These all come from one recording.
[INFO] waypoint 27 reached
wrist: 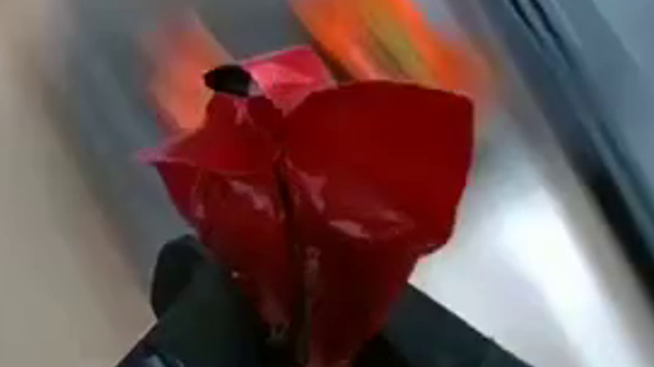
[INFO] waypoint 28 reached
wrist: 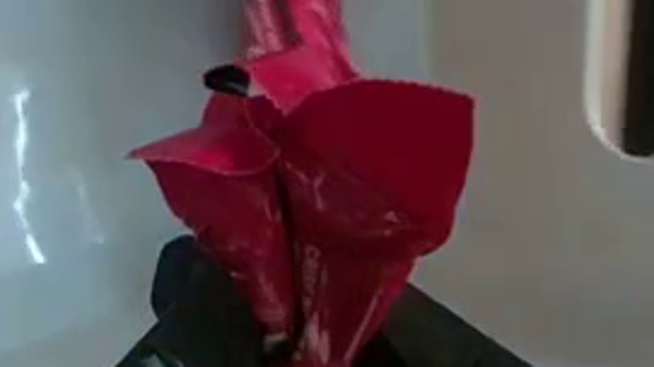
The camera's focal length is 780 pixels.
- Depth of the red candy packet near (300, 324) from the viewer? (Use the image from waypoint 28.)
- The red candy packet near (300, 324) is at a depth of 84 millimeters.
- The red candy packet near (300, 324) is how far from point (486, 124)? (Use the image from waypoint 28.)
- A string stretched from point (486, 124) to the red candy packet near (300, 324) would measure 109 millimeters.
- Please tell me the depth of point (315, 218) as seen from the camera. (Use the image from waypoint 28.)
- The estimated depth of point (315, 218) from the camera is 80 millimeters.
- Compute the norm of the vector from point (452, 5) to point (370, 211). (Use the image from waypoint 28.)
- The direct distance between point (452, 5) and point (370, 211) works out to 115 millimeters.
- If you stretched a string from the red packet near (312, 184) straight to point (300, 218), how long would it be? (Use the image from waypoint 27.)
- The red packet near (312, 184) and point (300, 218) sit about 4 millimeters from each other.
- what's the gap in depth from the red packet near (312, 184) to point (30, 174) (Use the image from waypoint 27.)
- The depth gap between the red packet near (312, 184) and the farther point (30, 174) is 191 millimeters.
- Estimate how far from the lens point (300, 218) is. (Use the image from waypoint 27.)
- The estimated depth of point (300, 218) from the camera is 80 millimeters.
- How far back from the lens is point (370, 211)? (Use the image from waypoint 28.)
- From where the picture was taken, point (370, 211) is about 76 millimeters away.
